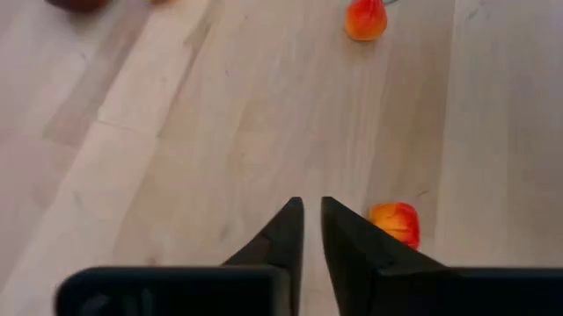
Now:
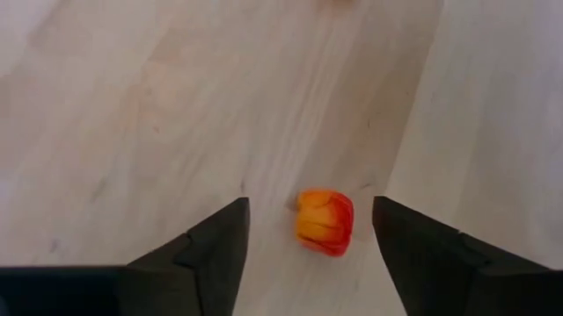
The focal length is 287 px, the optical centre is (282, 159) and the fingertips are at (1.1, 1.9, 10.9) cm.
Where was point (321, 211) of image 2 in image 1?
[392, 219]
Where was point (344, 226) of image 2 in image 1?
[412, 228]
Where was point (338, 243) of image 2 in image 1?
[411, 242]
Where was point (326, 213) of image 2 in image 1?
[396, 221]
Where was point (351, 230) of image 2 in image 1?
[419, 230]
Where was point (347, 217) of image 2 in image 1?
[414, 221]
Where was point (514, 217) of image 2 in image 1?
out of view
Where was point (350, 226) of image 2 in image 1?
[417, 227]
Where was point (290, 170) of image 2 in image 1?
[358, 193]
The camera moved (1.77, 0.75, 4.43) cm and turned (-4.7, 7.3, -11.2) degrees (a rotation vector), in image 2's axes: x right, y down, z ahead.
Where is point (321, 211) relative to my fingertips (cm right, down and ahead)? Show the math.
Match in image 1: (392, 219)
Lens distortion: small
With the camera's turn undone = (392, 219) rotated by (4.7, -7.3, 11.2) degrees = (340, 209)
Disparity in x = 340 − 321 = 19 px
Pixels from centre = 340 − 282 = 58 px
Depth = (focal length × move right − pixels from centre × move ahead) / disparity = (287 × 1.77 − 58 × 4.43) / 19 = (507.99 − 256.94) / 19 = 251.05 / 19 = 13.2 cm
Right of the camera = (x − centre x) × depth / focal length = (321 − 282) × 13.2 / 287 = 1.8 cm
Down from the camera = (y − centre y) × depth / focal length = (211 − 159) × 13.2 / 287 = 2.4 cm
Offset = (right, down, depth) − fingertips = (1.8, 2.4, 13.2) − (1.1, 1.9, 10.9) = (0.7, 0.5, 2.3) cm
Would the fingertips close on that exact spot? no
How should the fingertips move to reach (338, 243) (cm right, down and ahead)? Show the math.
Match in image 1: (411, 242)
Lens distortion: small, but the shift is too small to rely on once the turn is undone
Depth by eye ≈ 13.0 cm
Right of the camera = (x − centre x) × depth / focal length = (338 − 282) × 13.0 / 287 = 2.5 cm
Down from the camera = (y − centre y) × depth / focal length = (243 − 159) × 13.0 / 287 = 3.8 cm
Offset = (right, down, depth) − fingertips = (2.5, 3.8, 13.0) − (1.1, 1.9, 10.9) = (1.4, 1.9, 2.1) cm
Would the fingertips close on that exact spot? no
